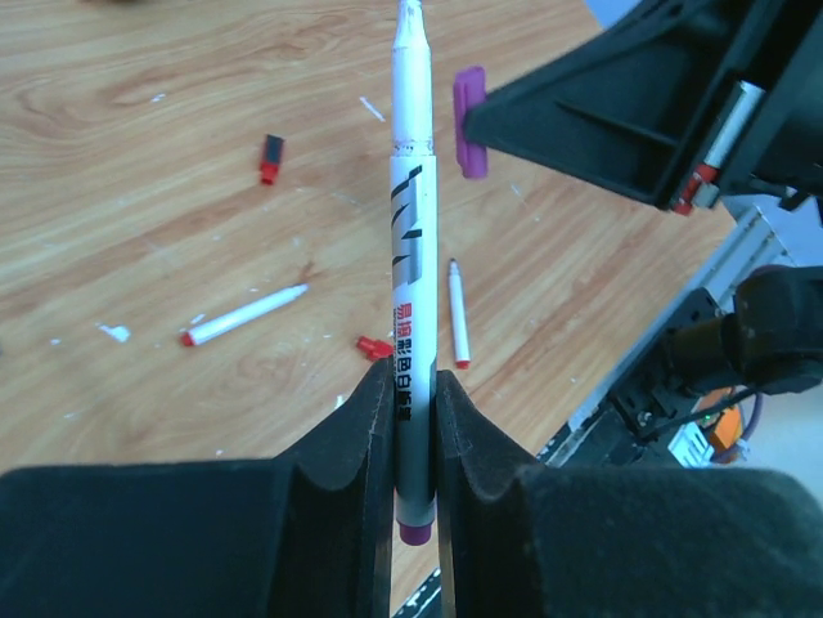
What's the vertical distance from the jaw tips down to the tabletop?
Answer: 17.7 centimetres
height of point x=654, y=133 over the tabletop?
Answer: 21.0 centimetres
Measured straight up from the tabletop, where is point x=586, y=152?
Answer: 19.0 centimetres
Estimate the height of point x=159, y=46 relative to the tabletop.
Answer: 0.0 centimetres
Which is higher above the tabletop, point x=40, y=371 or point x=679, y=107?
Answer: Point x=679, y=107
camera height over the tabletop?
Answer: 30.9 centimetres
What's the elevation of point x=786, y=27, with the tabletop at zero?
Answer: 25.0 centimetres
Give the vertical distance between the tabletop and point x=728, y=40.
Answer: 24.0 centimetres
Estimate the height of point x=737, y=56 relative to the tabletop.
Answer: 24.0 centimetres
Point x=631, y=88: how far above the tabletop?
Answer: 21.2 centimetres
